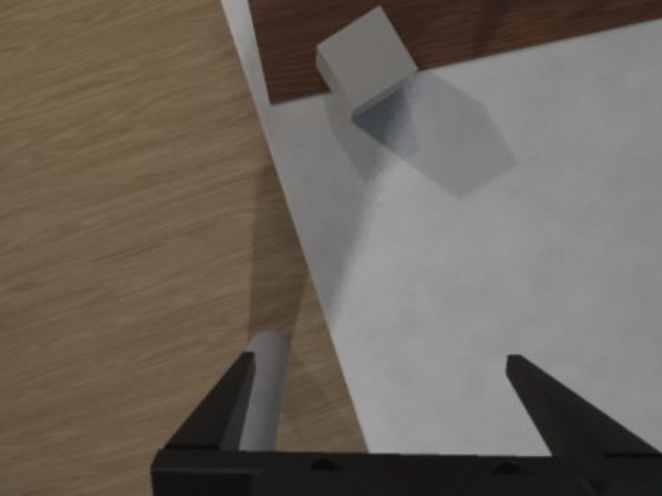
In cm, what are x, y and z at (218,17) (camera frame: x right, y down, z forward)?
(-23.7, -48.2, 93.7)

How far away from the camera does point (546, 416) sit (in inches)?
4.74

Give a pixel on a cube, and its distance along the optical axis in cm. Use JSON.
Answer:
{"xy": [365, 63], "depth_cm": 24.6}

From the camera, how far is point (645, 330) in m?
0.313

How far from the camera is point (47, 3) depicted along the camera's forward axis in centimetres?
91.7

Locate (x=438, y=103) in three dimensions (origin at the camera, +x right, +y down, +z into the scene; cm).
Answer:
(6.7, -9.0, 29.0)

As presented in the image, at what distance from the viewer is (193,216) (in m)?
0.981

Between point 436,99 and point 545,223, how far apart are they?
0.342 ft

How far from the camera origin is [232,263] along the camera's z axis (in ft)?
3.270

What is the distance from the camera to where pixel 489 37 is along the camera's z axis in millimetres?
286

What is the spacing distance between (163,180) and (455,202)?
0.809 meters

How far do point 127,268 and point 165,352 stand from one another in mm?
201

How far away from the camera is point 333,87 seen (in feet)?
0.888

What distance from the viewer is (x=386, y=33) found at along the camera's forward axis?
0.245m
